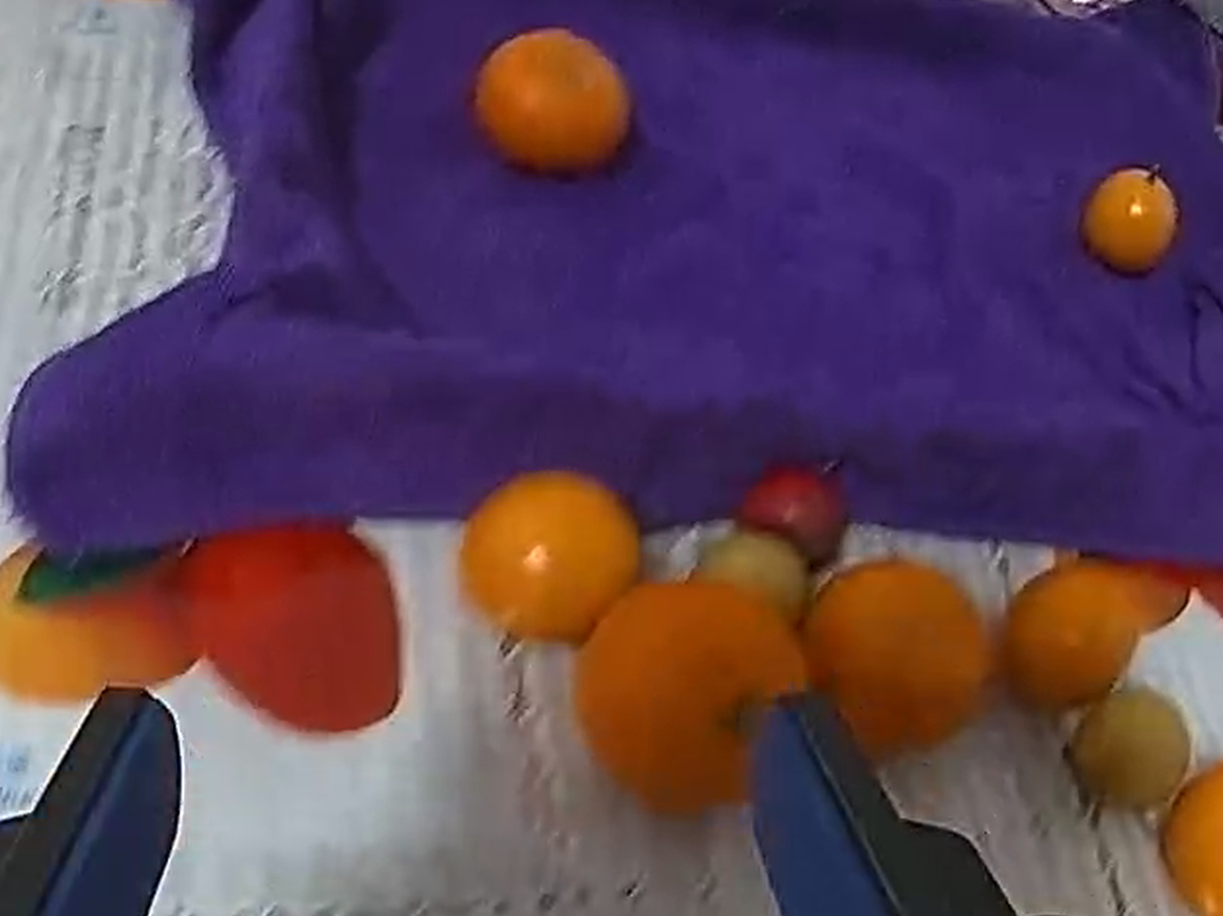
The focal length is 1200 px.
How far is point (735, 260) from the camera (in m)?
0.318
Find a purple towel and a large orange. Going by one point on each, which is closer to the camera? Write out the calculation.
Purple towel: at (827, 256), depth ≈ 32.8 cm
Large orange: at (674, 678), depth ≈ 19.8 cm
Compare the depths: 19.8 < 32.8
Closer to the camera: large orange
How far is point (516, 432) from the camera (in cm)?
23.9
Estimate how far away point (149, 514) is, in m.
0.229
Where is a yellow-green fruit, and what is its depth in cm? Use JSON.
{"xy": [1130, 749], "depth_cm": 21.9}
